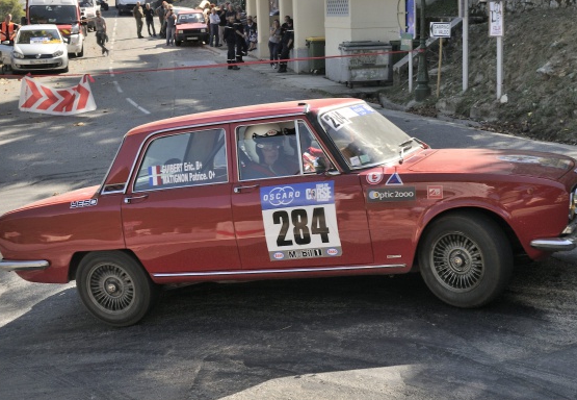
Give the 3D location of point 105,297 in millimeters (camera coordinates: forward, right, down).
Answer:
(7429, -1567, 833)

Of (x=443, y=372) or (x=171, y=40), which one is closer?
(x=443, y=372)

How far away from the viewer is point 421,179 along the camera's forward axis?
652 cm

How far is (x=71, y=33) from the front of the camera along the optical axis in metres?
35.6

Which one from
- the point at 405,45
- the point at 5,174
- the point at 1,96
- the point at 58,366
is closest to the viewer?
the point at 58,366

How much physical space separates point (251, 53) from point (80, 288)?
3066 cm

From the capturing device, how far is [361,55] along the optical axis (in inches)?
952

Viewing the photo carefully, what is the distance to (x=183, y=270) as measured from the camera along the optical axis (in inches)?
282

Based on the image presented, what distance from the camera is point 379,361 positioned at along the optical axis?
593cm

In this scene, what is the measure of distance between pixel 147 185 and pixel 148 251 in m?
0.55

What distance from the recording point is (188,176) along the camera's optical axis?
23.5 ft

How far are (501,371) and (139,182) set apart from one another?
339 centimetres

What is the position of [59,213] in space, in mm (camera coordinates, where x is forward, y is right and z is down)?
(7417, -1952, 111)

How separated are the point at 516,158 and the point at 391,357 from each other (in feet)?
6.97

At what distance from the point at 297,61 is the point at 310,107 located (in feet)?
75.1

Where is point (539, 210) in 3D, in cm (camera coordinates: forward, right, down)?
(629, 185, 8)

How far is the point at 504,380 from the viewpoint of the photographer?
214 inches

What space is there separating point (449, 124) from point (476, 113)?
2.98 feet

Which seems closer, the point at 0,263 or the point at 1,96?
the point at 0,263

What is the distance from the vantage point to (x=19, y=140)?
18.6 m

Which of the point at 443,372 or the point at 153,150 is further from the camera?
the point at 153,150

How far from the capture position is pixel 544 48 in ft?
59.5

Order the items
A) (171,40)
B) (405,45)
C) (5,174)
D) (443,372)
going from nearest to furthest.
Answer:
(443,372), (5,174), (405,45), (171,40)
